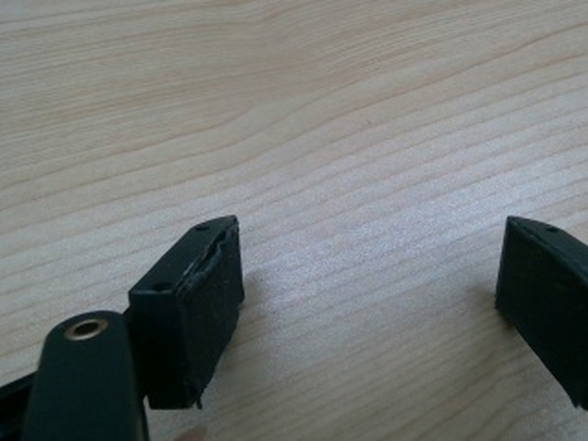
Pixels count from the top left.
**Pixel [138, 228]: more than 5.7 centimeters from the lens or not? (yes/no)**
Yes

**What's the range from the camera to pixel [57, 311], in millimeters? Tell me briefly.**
The distance between the lens and pixel [57, 311] is 109 millimeters.

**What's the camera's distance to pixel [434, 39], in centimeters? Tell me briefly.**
Pixel [434, 39] is at a depth of 15.2 centimeters.

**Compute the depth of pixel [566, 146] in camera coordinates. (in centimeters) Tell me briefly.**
Pixel [566, 146] is at a depth of 12.2 centimeters.

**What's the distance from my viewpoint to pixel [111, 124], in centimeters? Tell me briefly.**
In this image, the depth of pixel [111, 124] is roughly 14.0 centimeters.

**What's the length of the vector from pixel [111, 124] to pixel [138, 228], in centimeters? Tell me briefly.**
In the real scene, pixel [111, 124] and pixel [138, 228] are separated by 4.5 centimeters, point to point.

